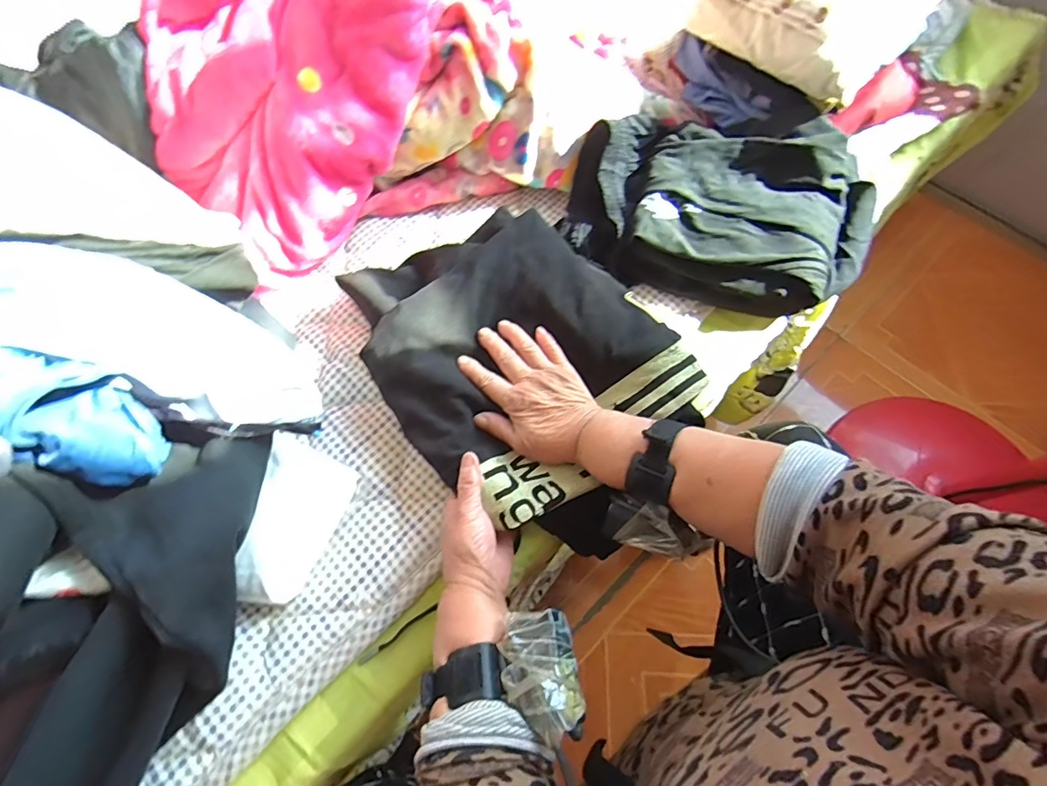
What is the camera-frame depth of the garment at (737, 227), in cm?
53.7
